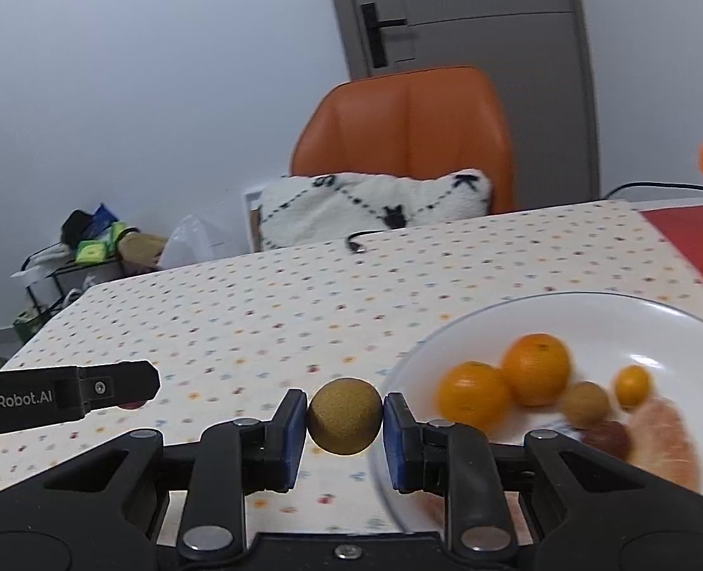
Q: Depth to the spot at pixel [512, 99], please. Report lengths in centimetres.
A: roughly 152.9 cm
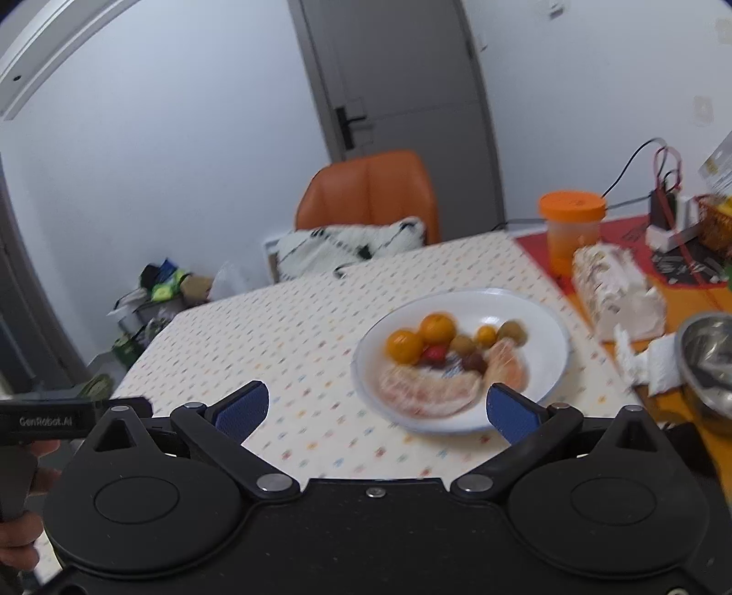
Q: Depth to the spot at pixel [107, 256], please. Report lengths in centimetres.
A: roughly 176.1 cm
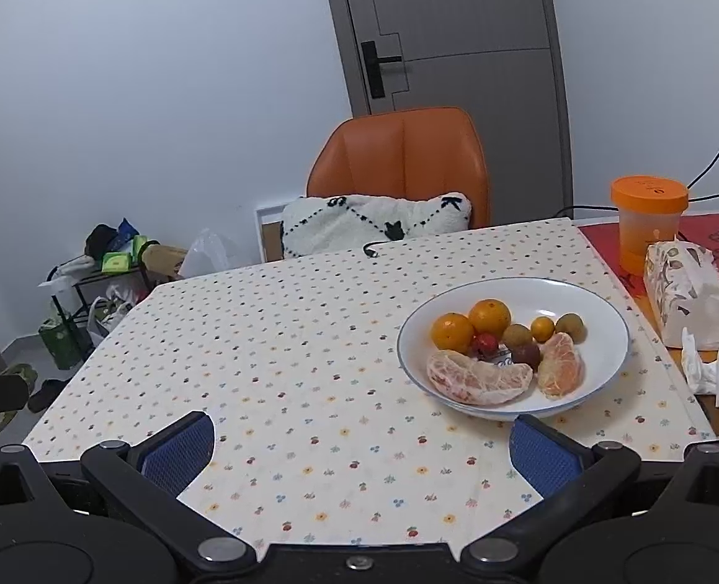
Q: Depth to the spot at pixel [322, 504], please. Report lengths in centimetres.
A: roughly 30.5 cm
